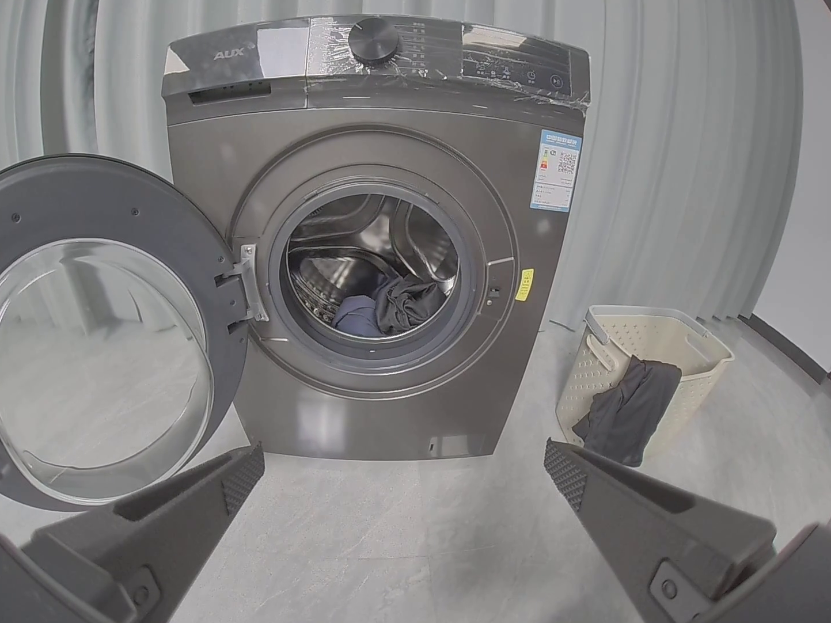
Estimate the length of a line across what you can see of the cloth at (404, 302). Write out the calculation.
Physical span ≈ 15.1 cm
Endpoints: (376, 317), (438, 286)
Span in the image = sqrt((438 - 376)^2 + (317 - 286)^2) = 69 px
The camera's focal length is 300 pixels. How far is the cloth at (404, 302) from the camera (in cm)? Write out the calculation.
Depth = focal length * physical span / span in the image = 300 * 15.1 / 69 = 65.7 cm
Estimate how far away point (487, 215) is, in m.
0.417
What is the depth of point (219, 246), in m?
0.366
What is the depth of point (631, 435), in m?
0.492
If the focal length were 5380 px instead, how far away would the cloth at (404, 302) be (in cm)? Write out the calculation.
Depth = focal length * physical span / span in the image = 5380 * 15.1 / 69 = 1177.4 cm
